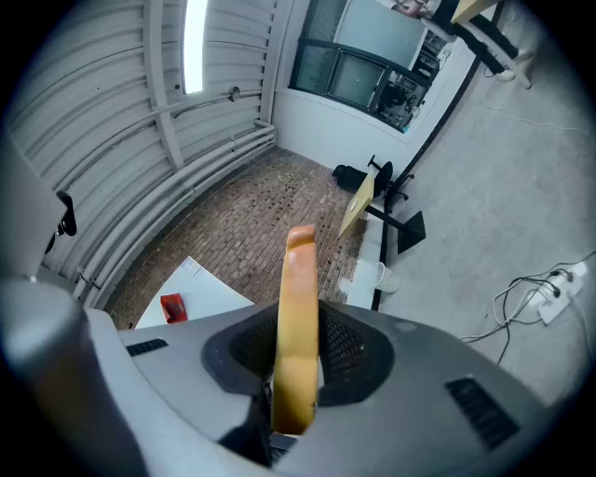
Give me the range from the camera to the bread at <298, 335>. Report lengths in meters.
about 0.08 m

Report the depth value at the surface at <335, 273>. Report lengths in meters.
about 1.51 m

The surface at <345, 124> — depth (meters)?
about 1.94 m

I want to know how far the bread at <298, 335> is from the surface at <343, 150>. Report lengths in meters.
about 2.85 m

